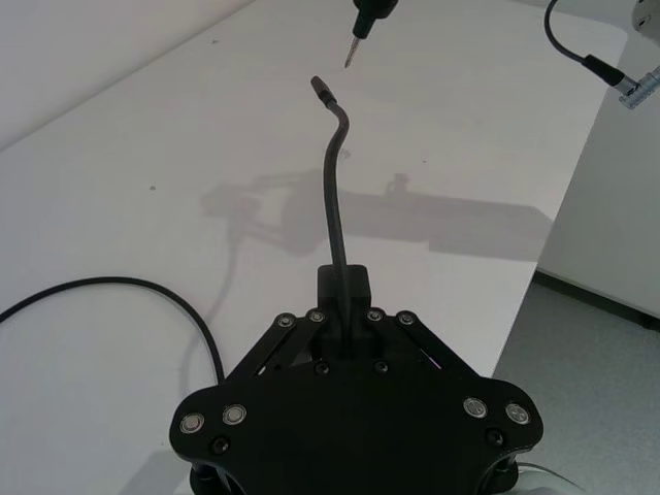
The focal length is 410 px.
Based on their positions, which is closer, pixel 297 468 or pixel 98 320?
pixel 297 468

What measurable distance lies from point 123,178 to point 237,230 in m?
0.140

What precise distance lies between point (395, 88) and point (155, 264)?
0.349 m

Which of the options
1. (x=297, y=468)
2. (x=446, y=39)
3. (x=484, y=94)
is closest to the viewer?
(x=297, y=468)

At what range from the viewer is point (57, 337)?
294 mm

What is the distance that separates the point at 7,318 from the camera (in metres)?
0.304

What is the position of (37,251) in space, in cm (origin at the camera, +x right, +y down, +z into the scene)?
(-25.0, -0.1, 34.3)

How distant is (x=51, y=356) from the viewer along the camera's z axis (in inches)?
11.24

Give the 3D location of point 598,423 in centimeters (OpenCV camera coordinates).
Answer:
(63.7, 40.7, 95.6)

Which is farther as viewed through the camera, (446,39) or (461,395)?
(446,39)

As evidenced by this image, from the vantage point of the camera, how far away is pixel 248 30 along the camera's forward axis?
0.591 meters

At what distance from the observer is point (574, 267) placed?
1.059m

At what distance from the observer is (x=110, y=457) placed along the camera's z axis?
24.6 cm

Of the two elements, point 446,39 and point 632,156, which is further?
point 632,156

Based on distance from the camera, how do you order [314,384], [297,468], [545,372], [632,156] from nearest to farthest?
[297,468] → [314,384] → [632,156] → [545,372]

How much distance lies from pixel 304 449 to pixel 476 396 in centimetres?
4.6

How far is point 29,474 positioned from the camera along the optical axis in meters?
0.240

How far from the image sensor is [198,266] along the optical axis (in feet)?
1.094

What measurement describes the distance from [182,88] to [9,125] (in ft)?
0.609

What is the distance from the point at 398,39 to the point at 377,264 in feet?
1.306

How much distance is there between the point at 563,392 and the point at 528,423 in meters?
1.093

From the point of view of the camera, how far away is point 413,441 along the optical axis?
92mm

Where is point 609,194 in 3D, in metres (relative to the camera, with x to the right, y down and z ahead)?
(0.600, -0.124, 0.865)
